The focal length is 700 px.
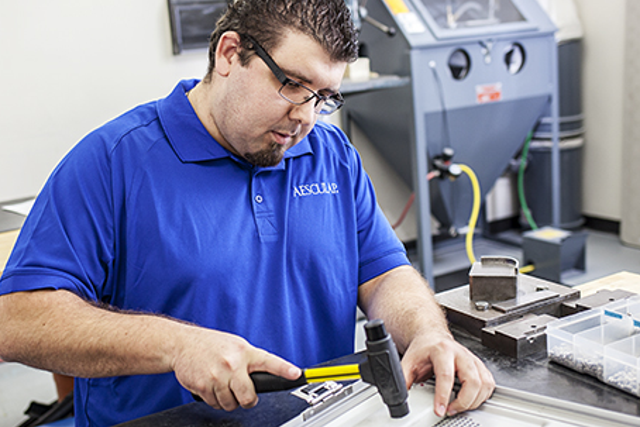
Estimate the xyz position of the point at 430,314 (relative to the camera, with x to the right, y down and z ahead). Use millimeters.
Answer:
(185, 170, 1186)

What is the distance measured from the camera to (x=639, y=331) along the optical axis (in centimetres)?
109

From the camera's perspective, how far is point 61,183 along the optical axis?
1146mm

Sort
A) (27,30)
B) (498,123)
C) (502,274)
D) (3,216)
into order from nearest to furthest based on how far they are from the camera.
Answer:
(502,274) < (3,216) < (27,30) < (498,123)

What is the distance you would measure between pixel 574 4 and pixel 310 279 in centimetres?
353

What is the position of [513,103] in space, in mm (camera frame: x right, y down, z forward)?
(949, -540, 3478)

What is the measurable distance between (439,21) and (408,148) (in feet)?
2.03

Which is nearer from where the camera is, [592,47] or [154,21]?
[154,21]

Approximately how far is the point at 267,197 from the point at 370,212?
24 cm

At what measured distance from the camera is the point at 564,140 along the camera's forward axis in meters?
4.15

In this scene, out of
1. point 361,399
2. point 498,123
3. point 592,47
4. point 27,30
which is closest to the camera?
point 361,399

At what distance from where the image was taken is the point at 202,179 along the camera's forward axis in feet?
4.04

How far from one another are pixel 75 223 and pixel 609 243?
3.68 metres

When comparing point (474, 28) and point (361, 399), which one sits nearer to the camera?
point (361, 399)

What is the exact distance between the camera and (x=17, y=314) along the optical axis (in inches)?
41.7

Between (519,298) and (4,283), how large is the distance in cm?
86

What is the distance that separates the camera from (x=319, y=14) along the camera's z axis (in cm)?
115

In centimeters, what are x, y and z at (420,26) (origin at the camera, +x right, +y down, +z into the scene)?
(45, -84, 317)

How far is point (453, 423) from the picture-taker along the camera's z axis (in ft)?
3.01

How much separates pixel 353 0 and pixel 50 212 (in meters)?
2.24

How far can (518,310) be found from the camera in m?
1.20

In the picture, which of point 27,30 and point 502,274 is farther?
point 27,30

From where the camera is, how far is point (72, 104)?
3078mm
